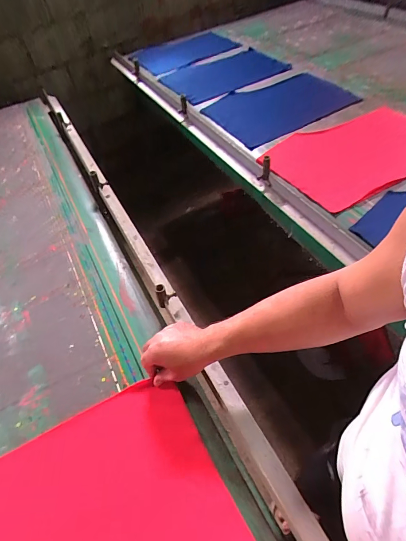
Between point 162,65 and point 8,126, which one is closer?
point 8,126

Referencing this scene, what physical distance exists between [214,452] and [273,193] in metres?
0.66

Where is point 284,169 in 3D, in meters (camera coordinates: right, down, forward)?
(0.243, -0.302, 0.983)

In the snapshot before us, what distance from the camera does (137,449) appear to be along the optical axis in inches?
21.34

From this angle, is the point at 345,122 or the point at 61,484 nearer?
the point at 61,484

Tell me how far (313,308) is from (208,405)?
28.4 centimetres

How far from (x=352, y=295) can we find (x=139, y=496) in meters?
0.45

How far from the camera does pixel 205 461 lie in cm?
53.2

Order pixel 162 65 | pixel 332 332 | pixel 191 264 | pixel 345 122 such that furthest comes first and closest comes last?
pixel 191 264 > pixel 162 65 > pixel 345 122 > pixel 332 332

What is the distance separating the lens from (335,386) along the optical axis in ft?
4.55

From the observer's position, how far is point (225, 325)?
1.736ft

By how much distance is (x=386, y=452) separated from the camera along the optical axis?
332 mm

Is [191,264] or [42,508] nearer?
[42,508]

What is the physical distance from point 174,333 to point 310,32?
67.47 inches

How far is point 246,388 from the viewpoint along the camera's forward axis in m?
1.35

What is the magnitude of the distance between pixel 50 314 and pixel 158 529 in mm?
474

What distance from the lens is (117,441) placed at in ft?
1.79

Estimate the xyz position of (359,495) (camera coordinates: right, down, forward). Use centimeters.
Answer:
(17.5, 25.1, 35.6)

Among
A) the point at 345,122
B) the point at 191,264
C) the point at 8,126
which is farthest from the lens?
the point at 191,264

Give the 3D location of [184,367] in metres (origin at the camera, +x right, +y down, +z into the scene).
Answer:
(-0.030, 0.157, 0.526)

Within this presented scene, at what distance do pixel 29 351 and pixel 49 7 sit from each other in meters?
1.96

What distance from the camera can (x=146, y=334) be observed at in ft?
2.27

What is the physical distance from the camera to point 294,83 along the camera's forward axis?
1.30 m
